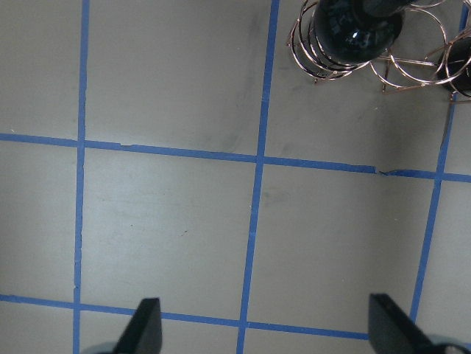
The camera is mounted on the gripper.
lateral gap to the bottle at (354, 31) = 0.079 m right
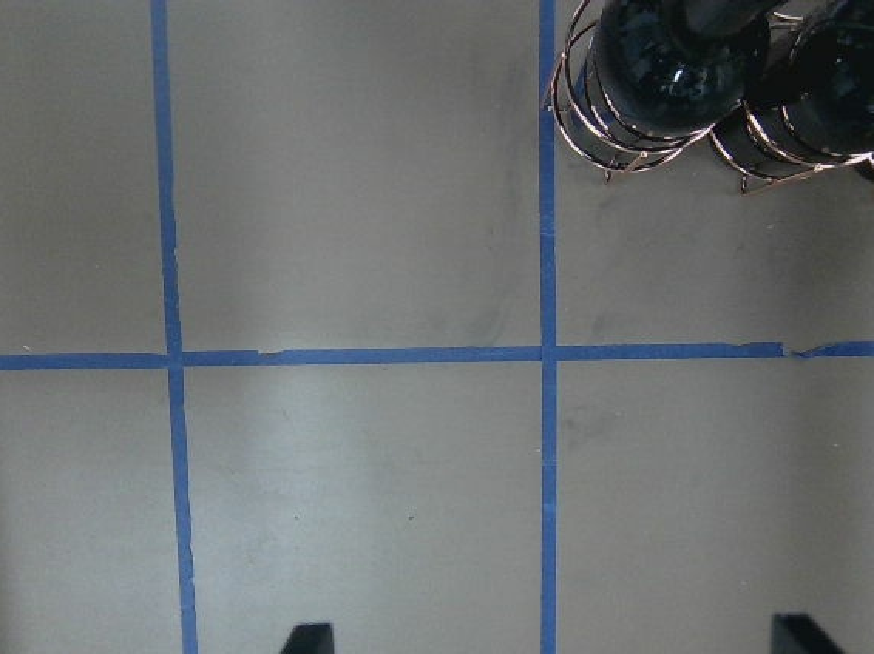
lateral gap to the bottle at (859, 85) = 0.136 m right
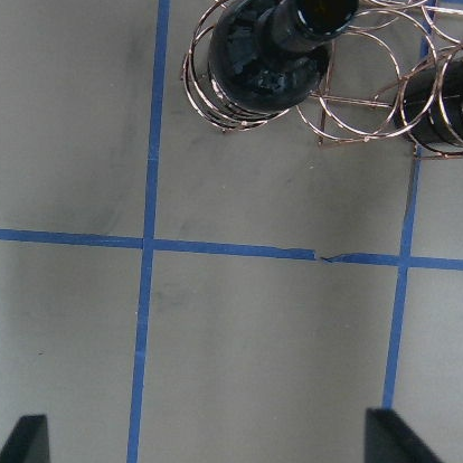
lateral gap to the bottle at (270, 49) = 0.044 m right
